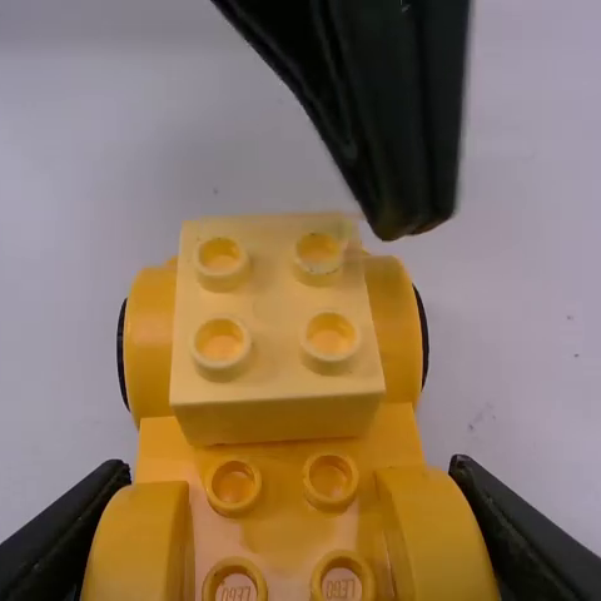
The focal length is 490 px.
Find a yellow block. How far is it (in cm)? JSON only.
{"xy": [274, 356], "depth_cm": 7.5}
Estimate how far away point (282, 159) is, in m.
0.171
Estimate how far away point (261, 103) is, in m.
0.191
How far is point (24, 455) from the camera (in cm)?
10.9
